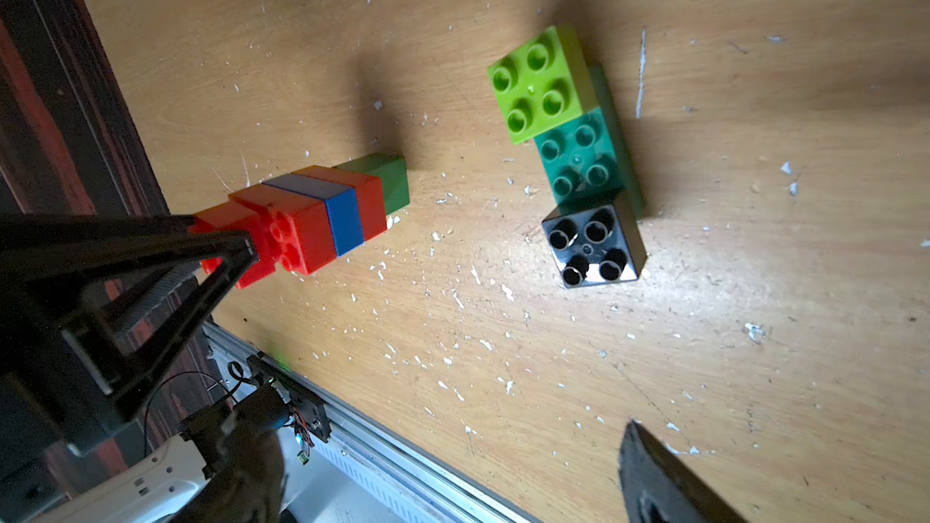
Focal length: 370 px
**Swiping the black brick at <593, 244> away from the gripper: left or right, from the camera's view?**
Right.

**Which of the black brick at <593, 244> or the teal bar at <581, 160> survives longer if the picture is cropped upward from its bottom?**
The teal bar.

